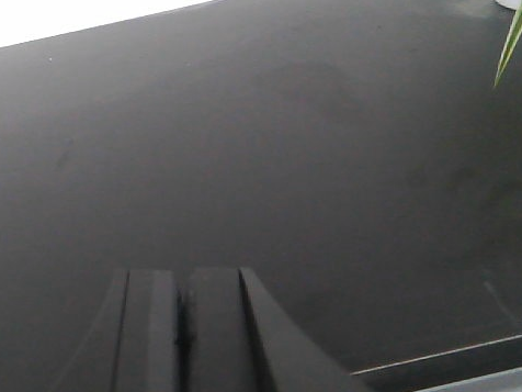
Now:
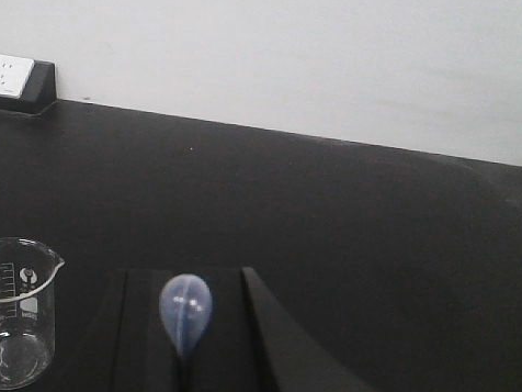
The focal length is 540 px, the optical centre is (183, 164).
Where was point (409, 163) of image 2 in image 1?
out of view
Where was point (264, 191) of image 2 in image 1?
[134, 64]
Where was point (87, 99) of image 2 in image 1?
out of view
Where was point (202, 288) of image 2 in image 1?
moved
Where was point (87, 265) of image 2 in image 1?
out of view
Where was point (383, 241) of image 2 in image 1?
[260, 58]
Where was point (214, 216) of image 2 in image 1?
[87, 100]
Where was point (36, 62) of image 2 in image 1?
out of view
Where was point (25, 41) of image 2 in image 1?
out of view
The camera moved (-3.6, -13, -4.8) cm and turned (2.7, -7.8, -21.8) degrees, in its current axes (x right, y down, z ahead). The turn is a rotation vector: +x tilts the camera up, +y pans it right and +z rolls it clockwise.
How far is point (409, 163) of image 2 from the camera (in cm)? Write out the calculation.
Match in image 1: out of view, so can't triangulate
Estimated depth ≈ 86.7 cm
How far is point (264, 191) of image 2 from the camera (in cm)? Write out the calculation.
Match in image 1: (134, 64)
Lens distortion: small
With the camera's turn undone = (134, 64) rotated by (-2.7, 7.8, 21.8) degrees = (242, 92)
Parallax in y = 92 − 191 = -99 px
Pixels from centre = 92 − 164 = -72 px
Depth = (focal length × move down − pixels from centre × move ahead) / parallax = (540 × (-13) − (-72) × (-4.8)) / (-99) = (-7020 − 345.6) / (-99) = -7365.6 / (-99) = 74.4 cm
